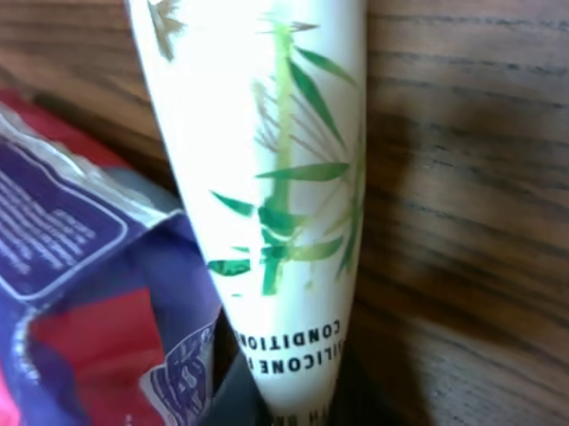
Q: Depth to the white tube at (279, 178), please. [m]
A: The white tube at (279, 178) sits about 0.066 metres away.
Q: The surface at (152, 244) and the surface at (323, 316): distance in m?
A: Best guess: 0.038 metres.
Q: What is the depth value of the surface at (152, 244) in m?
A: Approximately 0.080 metres.
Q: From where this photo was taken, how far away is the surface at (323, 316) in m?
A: Approximately 0.071 metres.
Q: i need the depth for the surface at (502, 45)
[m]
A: Roughly 0.086 metres from the viewpoint.
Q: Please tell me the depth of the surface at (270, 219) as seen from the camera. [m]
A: 0.067 metres, roughly.
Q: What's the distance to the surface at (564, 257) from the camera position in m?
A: The surface at (564, 257) sits about 0.088 metres away.
